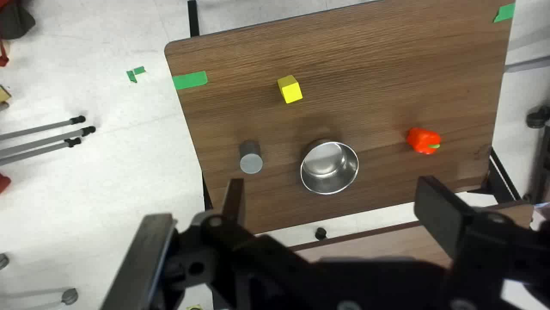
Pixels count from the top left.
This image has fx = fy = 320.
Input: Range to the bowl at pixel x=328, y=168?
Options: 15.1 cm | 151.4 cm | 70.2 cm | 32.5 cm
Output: 70.2 cm
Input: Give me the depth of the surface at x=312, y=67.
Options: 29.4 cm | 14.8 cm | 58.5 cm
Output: 58.5 cm
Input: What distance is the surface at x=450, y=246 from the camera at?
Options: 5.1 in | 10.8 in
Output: 5.1 in
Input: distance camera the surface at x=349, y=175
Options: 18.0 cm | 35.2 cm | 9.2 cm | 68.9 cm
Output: 68.9 cm
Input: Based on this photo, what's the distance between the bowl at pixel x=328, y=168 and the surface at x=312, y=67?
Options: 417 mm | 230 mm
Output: 230 mm
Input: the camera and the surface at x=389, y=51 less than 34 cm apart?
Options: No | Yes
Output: No
